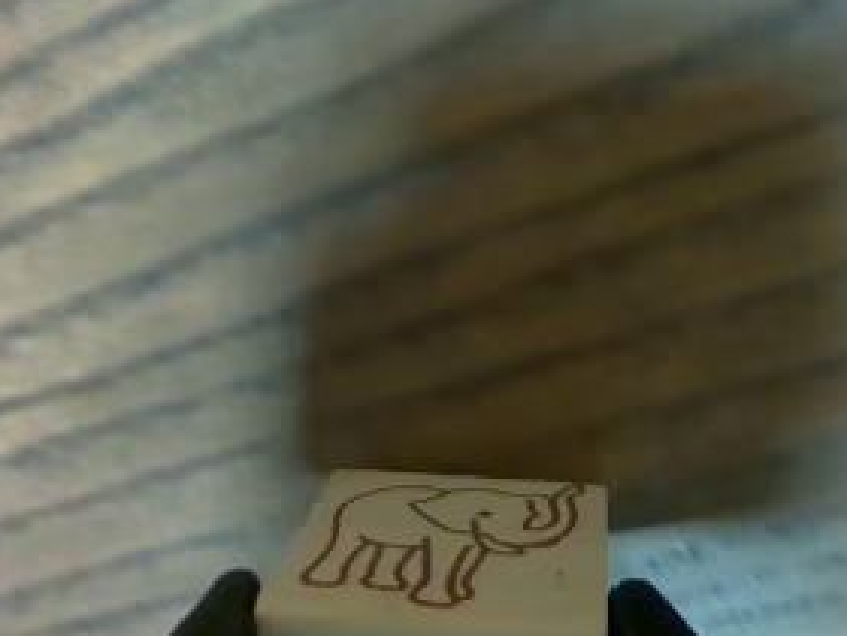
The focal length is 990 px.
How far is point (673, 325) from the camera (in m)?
0.104
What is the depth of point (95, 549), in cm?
12.0
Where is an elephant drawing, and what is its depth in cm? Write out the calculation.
Position in the image: (418, 534)
Opposite edges: (325, 546), (546, 546)
Size in pixels = 546 - 325 = 221 px
Actual size ≈ 2.1 cm
Distance from the camera = focal length · actual size / size in pixels = 990 · 2.1 / 221 = 9.4 cm
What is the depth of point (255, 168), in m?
0.107
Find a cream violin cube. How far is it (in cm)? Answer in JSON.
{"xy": [431, 610], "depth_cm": 8.3}
